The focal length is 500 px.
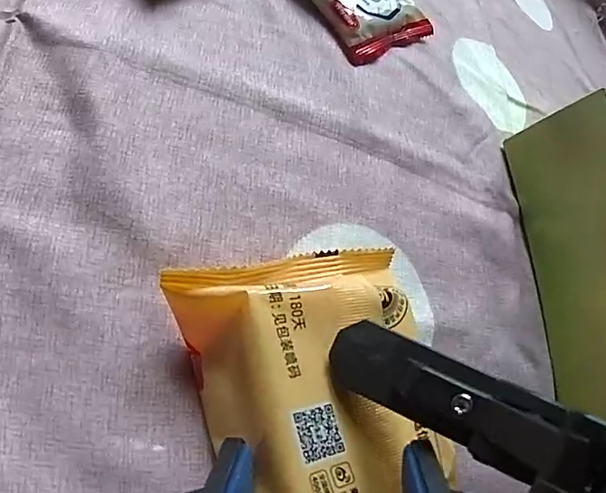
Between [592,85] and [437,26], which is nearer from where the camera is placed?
[437,26]

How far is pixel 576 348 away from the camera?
207 mm

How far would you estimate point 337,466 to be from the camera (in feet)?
0.37

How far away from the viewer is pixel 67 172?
0.440 ft

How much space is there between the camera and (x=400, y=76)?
231mm

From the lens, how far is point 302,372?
12.0cm

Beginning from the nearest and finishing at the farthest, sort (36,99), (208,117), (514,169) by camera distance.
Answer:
(36,99) → (208,117) → (514,169)

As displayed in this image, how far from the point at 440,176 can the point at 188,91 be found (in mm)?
118

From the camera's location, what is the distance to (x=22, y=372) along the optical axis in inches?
4.29

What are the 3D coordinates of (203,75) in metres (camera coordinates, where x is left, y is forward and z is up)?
(0.037, 0.171, 0.063)

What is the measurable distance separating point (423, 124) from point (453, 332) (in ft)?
0.33

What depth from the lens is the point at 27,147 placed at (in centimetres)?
13.0

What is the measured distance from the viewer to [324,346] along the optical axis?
0.13 meters

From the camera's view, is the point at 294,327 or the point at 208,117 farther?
the point at 208,117

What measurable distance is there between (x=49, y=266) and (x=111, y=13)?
10.0cm

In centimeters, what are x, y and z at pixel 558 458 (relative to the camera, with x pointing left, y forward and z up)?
(-4.2, 6.8, -3.4)

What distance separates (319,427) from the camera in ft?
0.38

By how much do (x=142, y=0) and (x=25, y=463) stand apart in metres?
0.16

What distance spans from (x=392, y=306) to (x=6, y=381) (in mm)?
110

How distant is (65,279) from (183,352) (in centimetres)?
4.0

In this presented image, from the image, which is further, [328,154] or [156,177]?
[328,154]

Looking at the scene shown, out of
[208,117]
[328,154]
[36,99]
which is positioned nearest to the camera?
[36,99]

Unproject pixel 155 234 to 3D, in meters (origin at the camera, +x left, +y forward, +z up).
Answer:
(0.044, 0.142, 0.005)
